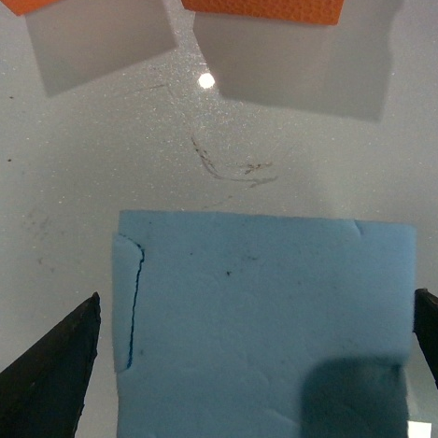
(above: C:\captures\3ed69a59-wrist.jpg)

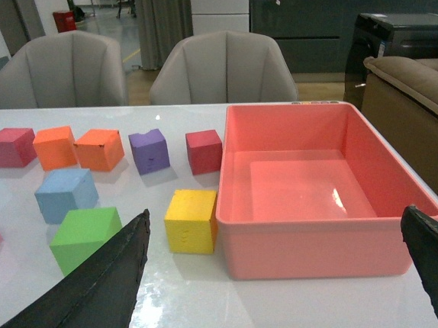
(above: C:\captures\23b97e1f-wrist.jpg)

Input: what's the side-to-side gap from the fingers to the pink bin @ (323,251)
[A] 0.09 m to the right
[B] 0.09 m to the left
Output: A
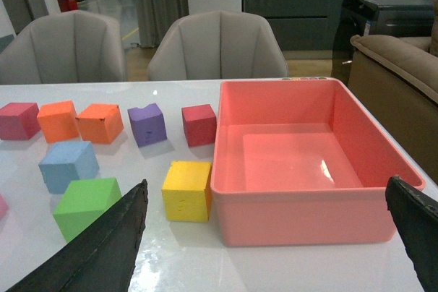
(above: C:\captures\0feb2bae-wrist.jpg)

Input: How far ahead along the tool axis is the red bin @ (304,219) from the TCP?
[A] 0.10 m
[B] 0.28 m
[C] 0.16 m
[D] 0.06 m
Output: C
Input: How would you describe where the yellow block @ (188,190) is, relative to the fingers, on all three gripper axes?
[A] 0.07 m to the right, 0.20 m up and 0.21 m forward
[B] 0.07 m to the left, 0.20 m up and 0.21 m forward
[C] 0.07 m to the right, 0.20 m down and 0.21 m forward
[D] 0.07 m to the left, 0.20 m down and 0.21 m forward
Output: D
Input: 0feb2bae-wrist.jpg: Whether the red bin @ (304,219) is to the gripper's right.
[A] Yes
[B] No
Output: A
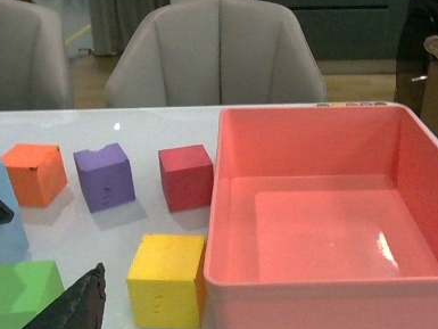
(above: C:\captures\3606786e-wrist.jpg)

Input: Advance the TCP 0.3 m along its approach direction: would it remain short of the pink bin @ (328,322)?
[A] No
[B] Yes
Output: A
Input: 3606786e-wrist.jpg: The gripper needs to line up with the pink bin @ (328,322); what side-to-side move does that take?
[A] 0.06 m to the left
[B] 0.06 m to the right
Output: B
